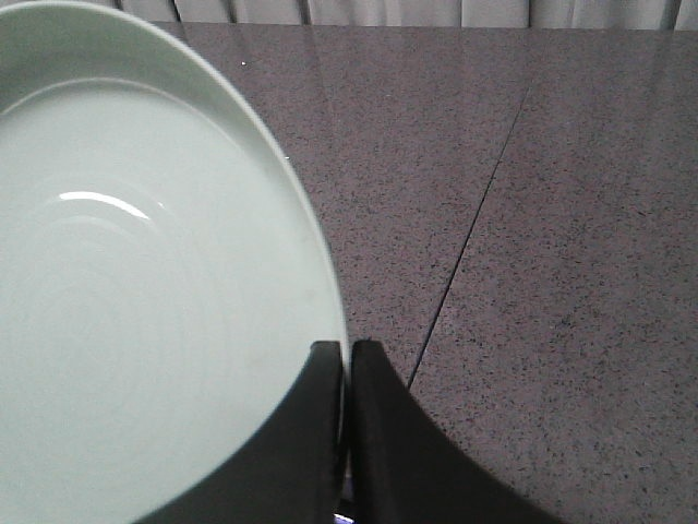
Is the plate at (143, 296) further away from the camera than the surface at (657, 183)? No.
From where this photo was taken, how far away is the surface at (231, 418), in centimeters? 15.4 centimeters.
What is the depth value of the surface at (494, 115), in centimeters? 58.5 centimeters.
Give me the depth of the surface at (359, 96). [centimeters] 66.3 centimeters.
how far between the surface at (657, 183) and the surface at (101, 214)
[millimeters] 451 millimeters.
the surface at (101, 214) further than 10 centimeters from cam Yes.
